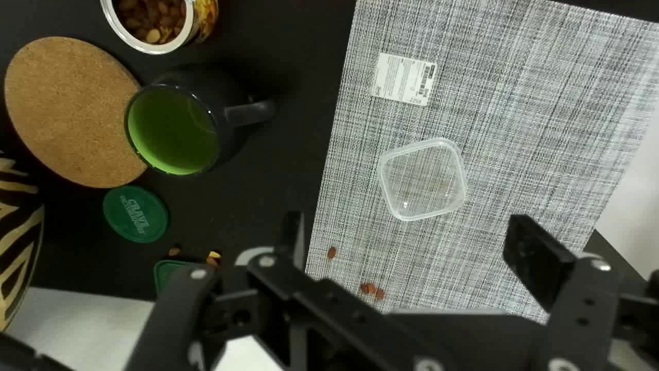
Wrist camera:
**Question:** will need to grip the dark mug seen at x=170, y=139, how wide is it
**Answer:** About 11.5 centimetres.

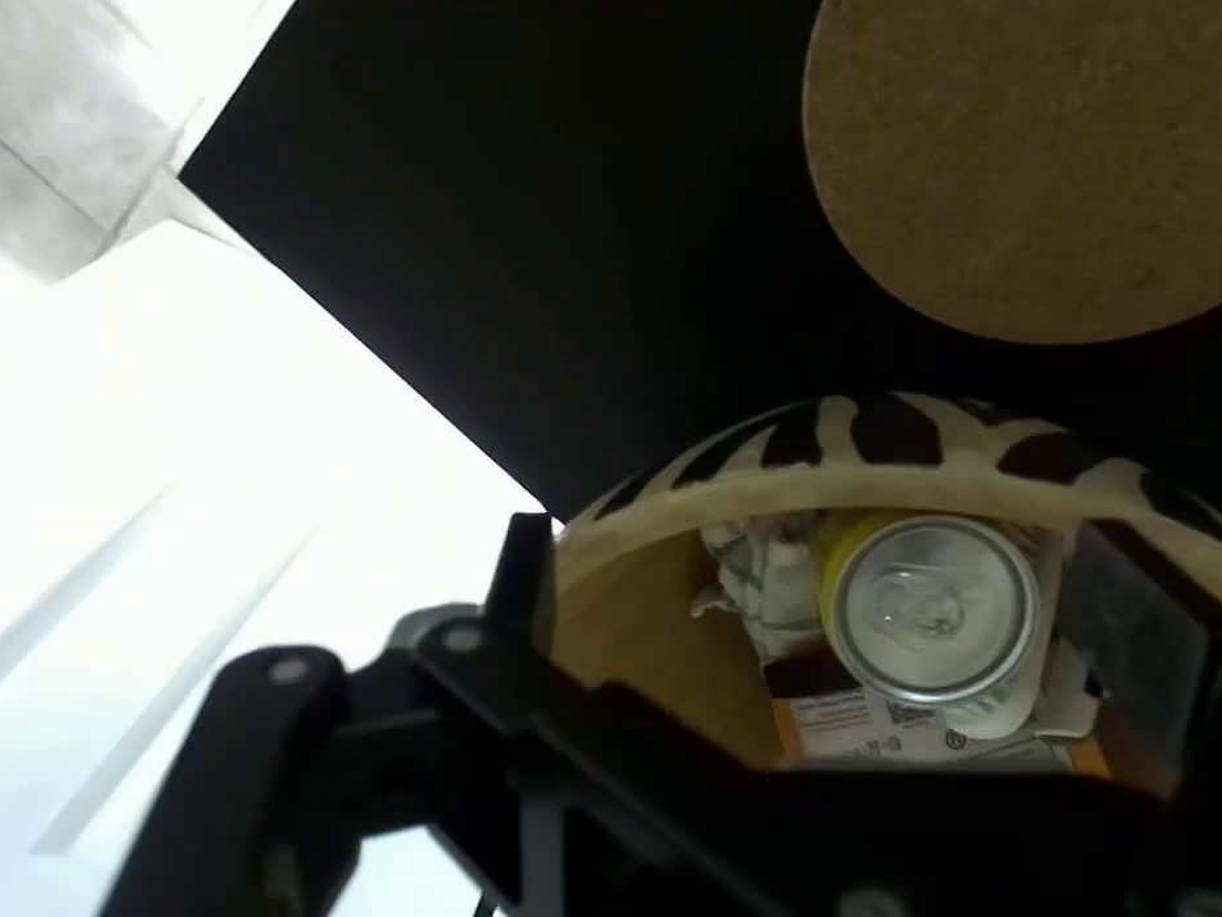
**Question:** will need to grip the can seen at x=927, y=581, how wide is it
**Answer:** About 5.7 centimetres.

